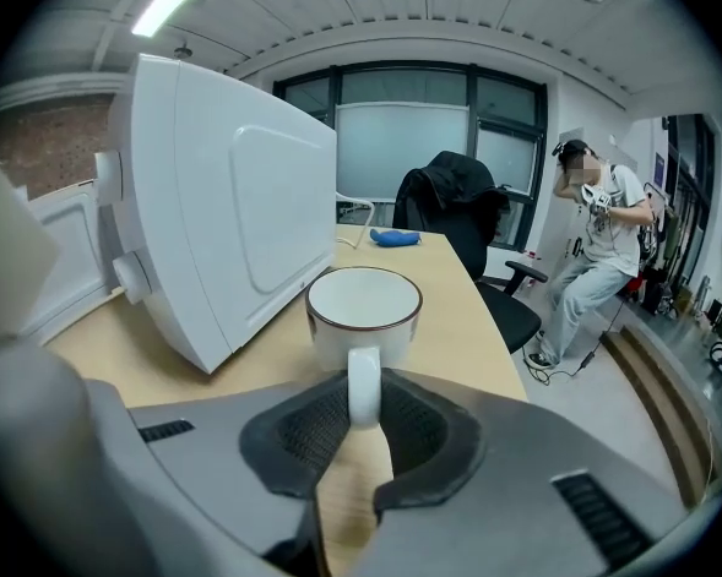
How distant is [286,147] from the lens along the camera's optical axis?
167 millimetres

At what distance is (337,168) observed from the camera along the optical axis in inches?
85.51

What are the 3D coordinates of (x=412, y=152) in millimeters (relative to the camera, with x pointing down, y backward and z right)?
(-1636, -1853, 613)

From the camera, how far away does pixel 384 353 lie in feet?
0.352

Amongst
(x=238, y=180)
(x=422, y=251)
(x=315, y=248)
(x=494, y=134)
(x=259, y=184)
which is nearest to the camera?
(x=238, y=180)

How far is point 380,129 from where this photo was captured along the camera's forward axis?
1.804m

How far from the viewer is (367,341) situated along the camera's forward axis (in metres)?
0.103

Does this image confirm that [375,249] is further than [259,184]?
Yes

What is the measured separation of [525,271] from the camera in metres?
0.748

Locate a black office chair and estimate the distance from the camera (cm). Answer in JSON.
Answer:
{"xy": [450, 212], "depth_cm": 78.7}

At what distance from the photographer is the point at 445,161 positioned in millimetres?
696

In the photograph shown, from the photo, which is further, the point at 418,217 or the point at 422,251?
the point at 418,217

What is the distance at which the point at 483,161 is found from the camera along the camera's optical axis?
1.625 metres

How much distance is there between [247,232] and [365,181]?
2.429 meters

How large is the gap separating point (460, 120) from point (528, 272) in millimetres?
2047

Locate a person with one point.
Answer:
(596, 256)

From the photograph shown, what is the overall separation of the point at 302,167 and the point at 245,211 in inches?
4.27

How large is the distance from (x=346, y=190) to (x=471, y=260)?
199.9cm

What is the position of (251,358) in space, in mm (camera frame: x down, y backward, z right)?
(77, -181, -119)
